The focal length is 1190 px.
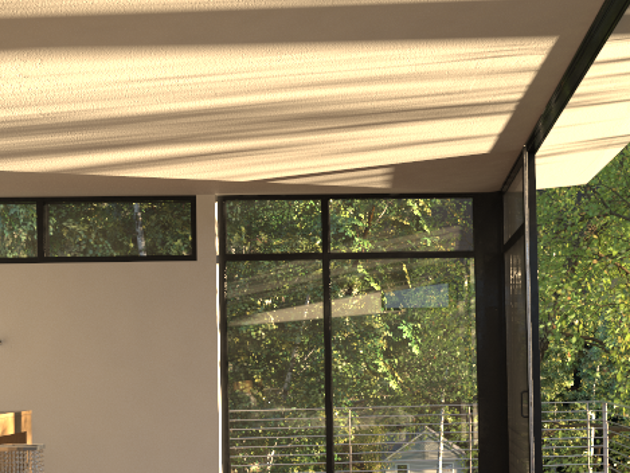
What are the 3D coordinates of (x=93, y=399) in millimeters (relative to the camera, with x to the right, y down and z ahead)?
(-1624, 1221, 9144)

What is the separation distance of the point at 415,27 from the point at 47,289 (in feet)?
18.5

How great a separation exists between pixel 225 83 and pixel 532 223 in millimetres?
3188

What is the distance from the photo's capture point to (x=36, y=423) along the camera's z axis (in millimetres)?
9159

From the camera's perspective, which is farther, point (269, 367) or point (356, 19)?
point (269, 367)

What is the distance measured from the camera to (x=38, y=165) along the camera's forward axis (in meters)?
5.66

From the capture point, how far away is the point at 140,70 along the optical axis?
170 inches

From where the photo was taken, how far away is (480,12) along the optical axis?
4.17m

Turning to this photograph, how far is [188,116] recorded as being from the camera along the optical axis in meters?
5.10

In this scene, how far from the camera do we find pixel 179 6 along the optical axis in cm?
367

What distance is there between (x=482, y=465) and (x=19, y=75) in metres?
5.76

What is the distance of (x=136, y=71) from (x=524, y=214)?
11.6 feet

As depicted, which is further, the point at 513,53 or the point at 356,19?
the point at 513,53

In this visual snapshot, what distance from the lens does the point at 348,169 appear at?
7.09m

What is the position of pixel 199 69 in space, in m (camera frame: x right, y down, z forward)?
(-0.40, -0.59, 4.40)

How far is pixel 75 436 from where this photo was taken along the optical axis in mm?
9129

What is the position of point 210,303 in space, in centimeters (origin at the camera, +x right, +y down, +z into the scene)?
(-77, 51, 916)

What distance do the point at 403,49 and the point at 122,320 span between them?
517 centimetres

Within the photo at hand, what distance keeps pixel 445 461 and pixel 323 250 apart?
187cm

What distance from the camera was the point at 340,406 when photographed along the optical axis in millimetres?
9109

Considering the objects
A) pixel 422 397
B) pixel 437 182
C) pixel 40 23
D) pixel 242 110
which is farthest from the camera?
pixel 422 397

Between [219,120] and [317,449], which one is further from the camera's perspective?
[317,449]

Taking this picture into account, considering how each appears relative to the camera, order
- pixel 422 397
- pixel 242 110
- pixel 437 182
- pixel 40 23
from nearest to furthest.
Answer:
1. pixel 40 23
2. pixel 242 110
3. pixel 437 182
4. pixel 422 397
